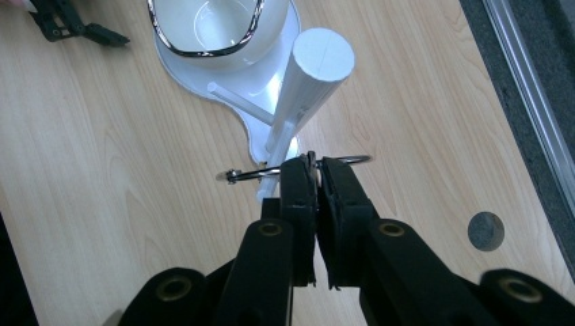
**From the viewpoint of this shot, is the spot at (308, 249) under 0.06 meters away?
(A) No (B) Yes**
A

**Which of the spot at (134, 147) and the spot at (266, 257) is at the front, depth-wise?
(A) the spot at (266, 257) (B) the spot at (134, 147)**
A

**Next: depth of the spot at (408, 52) minus depth of the spot at (90, 155).
(A) 0.02 meters (B) 0.05 meters**
B

**Which is closer to where the photo was taken from, the spot at (21, 131) or the spot at (524, 125)?
(A) the spot at (524, 125) (B) the spot at (21, 131)**
B

**Please estimate how far the spot at (21, 131) lies from the spot at (90, 155).
(A) 0.04 meters (B) 0.08 meters (C) 0.16 meters (D) 0.02 meters**
B

**What's the 3D distance the spot at (308, 249) to the spot at (134, 147)?
(A) 0.45 meters (B) 0.31 meters (C) 0.21 meters**
B

